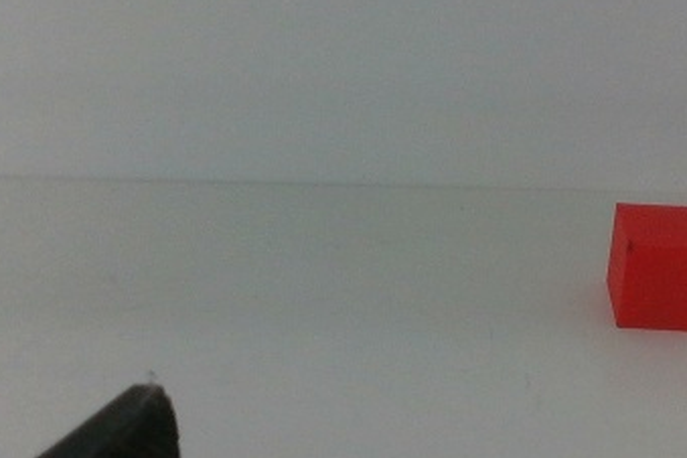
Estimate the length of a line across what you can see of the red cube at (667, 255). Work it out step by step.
Real span ≈ 6.7 cm
Opposite edges: (663, 329), (670, 208)
Apparent span = √((670 − 663)² + (329 − 208)²) = 121 px
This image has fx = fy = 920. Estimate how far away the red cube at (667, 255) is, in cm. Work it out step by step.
Depth = focal length × real span / apparent span = 920 × 6.7 / 121 = 50.9 cm
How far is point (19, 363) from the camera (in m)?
0.445
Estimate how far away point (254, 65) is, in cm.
61.1
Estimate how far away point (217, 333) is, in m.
0.474
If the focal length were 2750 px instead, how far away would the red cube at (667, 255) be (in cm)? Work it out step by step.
Depth = focal length × real span / apparent span = 2750 × 6.7 / 121 = 152.3 cm
